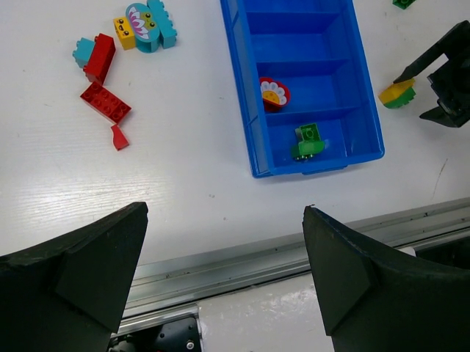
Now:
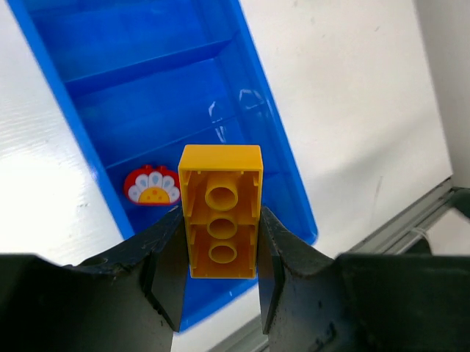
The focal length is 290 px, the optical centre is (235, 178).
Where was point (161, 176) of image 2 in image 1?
[277, 86]
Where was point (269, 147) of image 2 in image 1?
[354, 87]
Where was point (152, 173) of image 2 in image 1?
[272, 82]
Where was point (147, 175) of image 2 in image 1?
[269, 83]
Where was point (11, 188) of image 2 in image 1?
[187, 74]
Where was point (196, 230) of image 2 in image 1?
moved
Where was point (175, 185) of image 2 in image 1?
[284, 95]
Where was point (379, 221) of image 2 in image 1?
[440, 198]
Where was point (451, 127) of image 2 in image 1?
out of view
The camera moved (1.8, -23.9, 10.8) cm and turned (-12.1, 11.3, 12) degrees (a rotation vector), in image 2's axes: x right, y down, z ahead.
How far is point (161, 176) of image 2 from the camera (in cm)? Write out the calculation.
In image 1: (277, 86)
Lens distortion: small
Corrected for the turn = (277, 86) rotated by (12.1, -11.3, -12) degrees = (192, 12)
Disparity in y = 12 - 176 = -164 px
Pixels from centre = 12 - 178 = -166 px
Depth = (focal length × move down - pixels from centre × move ahead) / disparity = (290 × (-23.9) - (-166) × 10.8) / (-164) = (-6931 - (-1792.8)) / (-164) = -5138.2 / (-164) = 31.3 cm
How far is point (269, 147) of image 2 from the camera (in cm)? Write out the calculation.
In image 1: (354, 87)
Lens distortion: small
Corrected for the turn = (354, 87) rotated by (12.1, -11.3, -12) degrees = (272, 3)
Disparity in y = 3 - 147 = -144 px
Pixels from centre = 3 - 178 = -175 px
Depth = (focal length × move down - pixels from centre × move ahead) / disparity = (290 × (-23.9) - (-175) × 10.8) / (-144) = (-6931 - (-1890)) / (-144) = -5041 / (-144) = 35.0 cm
